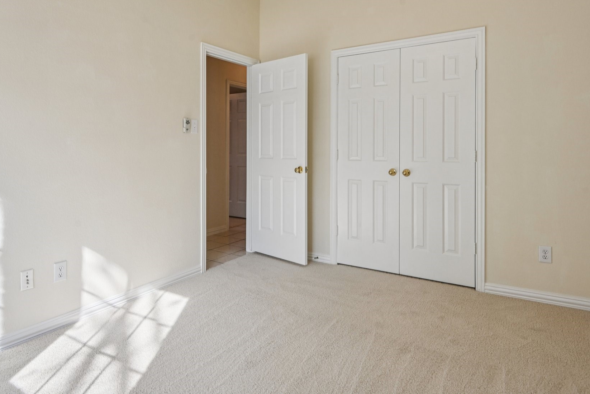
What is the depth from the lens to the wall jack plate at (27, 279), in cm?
232.8
